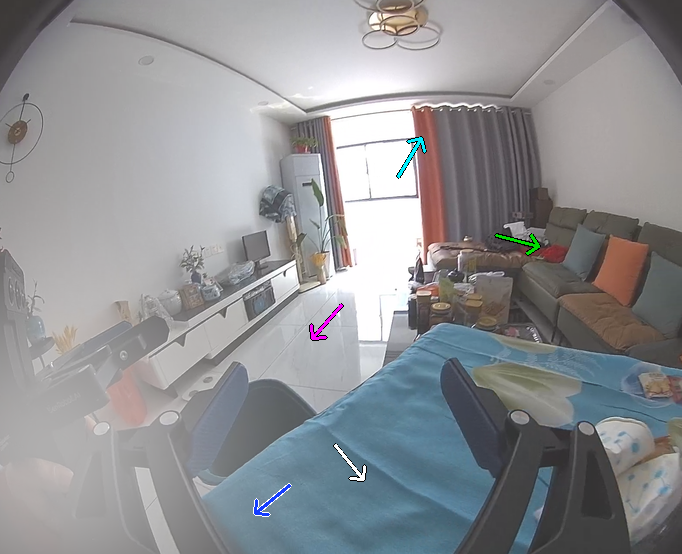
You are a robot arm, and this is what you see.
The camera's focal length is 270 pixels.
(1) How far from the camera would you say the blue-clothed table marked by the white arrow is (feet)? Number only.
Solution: 0.6
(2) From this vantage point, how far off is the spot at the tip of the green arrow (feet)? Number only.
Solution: 6.8
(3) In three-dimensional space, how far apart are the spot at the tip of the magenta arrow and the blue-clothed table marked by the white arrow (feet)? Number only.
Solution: 6.0
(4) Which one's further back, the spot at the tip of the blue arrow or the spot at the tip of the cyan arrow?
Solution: spot at the tip of the cyan arrow
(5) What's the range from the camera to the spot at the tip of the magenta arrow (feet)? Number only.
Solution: 6.5
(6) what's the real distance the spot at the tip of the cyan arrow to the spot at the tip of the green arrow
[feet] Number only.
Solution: 6.8
